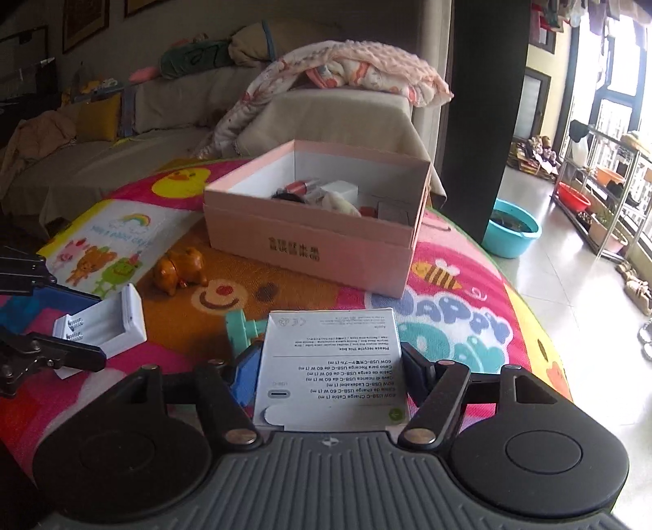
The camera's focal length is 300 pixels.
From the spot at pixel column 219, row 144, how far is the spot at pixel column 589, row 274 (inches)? Just about 72.4 inches.
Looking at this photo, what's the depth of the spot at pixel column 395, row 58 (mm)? Approximately 457 millimetres.
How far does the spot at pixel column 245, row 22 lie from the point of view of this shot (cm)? I'd estimate 98.7 centimetres.
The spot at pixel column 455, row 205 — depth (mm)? Close to 1063 millimetres.
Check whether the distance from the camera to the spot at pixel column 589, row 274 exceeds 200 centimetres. No
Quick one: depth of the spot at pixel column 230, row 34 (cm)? It's 101.1 centimetres away.
